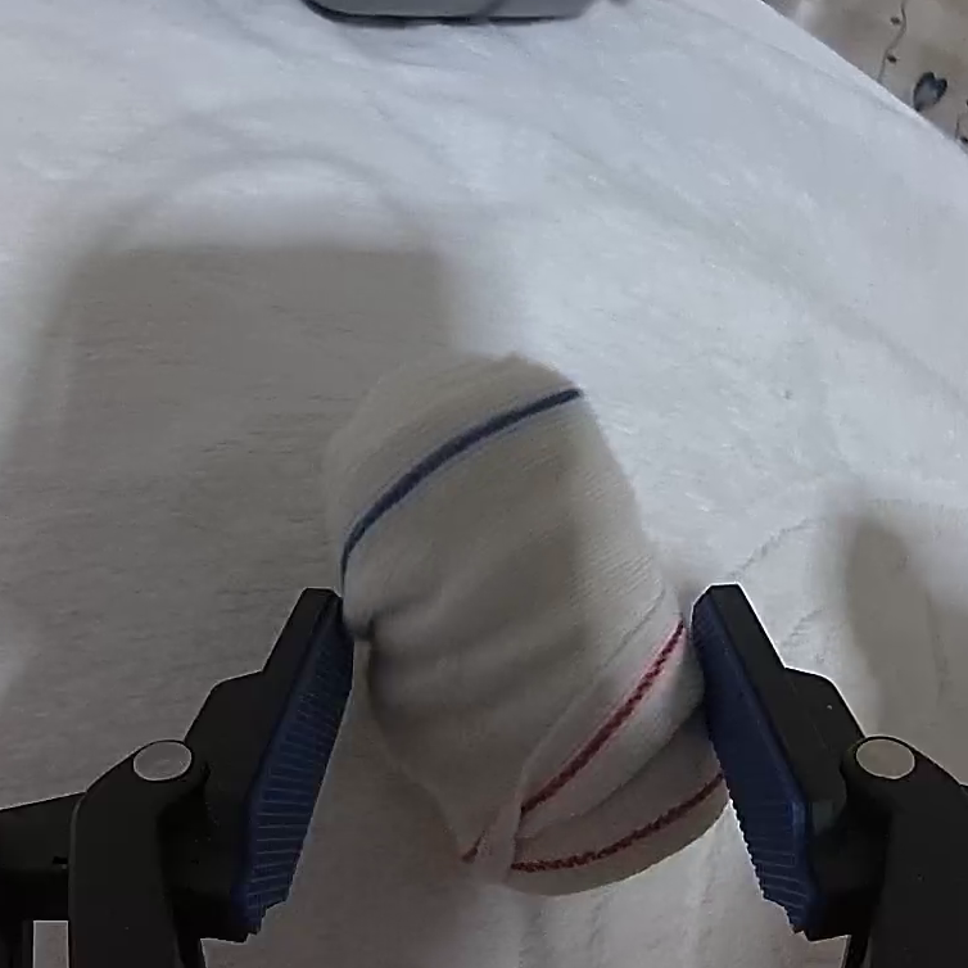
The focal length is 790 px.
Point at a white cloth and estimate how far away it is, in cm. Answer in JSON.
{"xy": [535, 684], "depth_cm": 9.2}
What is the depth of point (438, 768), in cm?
9.8
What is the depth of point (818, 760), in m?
0.075
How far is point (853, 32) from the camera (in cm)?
45.7
